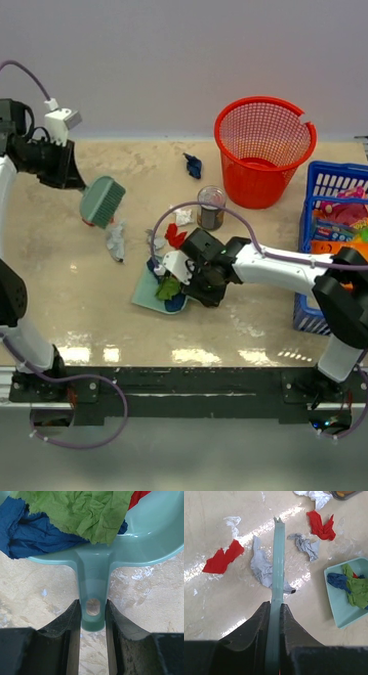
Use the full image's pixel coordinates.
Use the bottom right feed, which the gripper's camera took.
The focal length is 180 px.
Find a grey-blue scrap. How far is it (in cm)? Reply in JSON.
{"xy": [306, 546], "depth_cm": 38.7}
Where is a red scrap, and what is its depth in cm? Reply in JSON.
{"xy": [223, 559], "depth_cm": 35.1}
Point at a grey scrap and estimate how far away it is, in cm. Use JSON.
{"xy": [261, 564], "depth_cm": 37.4}
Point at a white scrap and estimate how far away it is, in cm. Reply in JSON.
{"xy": [312, 492], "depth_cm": 37.0}
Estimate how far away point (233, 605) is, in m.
0.367
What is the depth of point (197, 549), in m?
0.339
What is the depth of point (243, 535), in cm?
36.1
